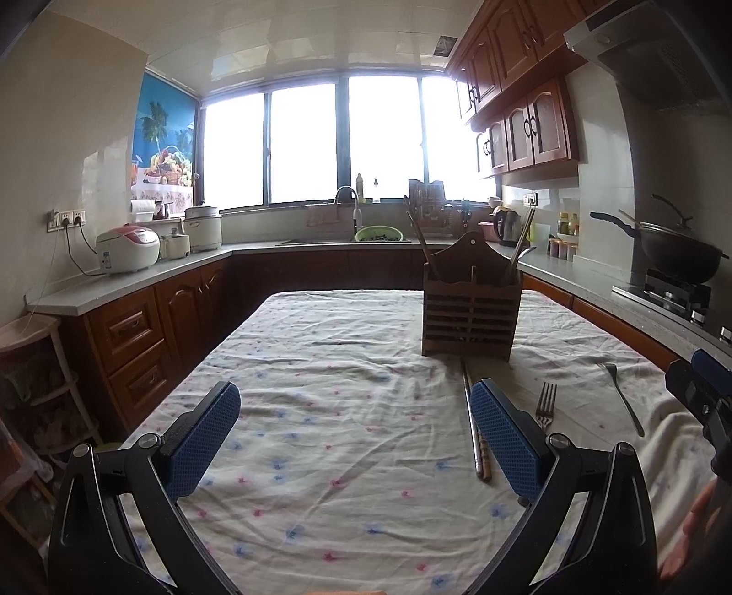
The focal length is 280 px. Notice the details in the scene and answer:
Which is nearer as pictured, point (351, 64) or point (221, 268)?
point (221, 268)

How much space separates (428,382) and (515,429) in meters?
0.283

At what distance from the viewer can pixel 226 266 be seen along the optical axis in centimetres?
155.3

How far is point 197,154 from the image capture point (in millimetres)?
2052

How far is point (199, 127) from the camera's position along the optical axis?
197.8cm

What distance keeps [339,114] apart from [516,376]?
2.367m

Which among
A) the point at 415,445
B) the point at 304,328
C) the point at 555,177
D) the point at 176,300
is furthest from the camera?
the point at 555,177

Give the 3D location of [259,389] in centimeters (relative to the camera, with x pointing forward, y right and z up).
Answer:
(33.4, -11.8, -11.3)

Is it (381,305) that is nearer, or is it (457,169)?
(381,305)

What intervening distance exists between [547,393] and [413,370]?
188mm

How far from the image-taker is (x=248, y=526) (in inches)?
5.85

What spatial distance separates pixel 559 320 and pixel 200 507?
0.690 meters

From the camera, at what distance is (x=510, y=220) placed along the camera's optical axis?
148.8cm

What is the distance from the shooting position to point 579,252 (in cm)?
90.3

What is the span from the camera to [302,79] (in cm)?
187.5

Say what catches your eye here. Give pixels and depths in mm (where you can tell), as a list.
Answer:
- rice cooker (131,250): 948 mm
- stove (662,300)
- slatted wooden utensil holder (471,311): 378 mm
- green basin (379,235)
- wrinkled floral cloth (320,366): 389 mm
- steel fork (546,405): 260 mm

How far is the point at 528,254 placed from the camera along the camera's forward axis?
1207 mm

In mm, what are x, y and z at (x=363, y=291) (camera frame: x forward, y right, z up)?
(749, 28, 24)
